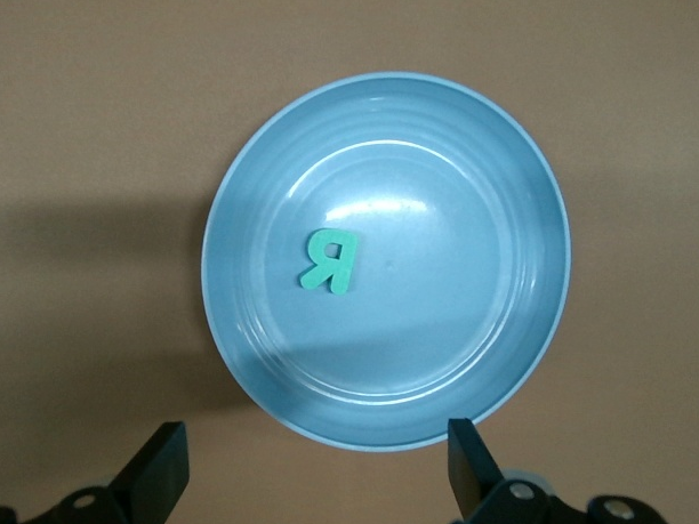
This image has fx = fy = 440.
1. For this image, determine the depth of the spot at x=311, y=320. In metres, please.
It's roughly 0.241 m from the lens.
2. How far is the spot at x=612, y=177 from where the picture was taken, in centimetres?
27.2 cm from the camera.
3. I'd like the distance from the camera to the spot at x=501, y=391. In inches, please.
Around 9.8 in.
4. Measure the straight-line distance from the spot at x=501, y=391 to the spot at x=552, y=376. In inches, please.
2.2 in or so.
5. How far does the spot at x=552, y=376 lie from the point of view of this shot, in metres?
Around 0.282 m.
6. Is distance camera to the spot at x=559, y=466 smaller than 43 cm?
Yes
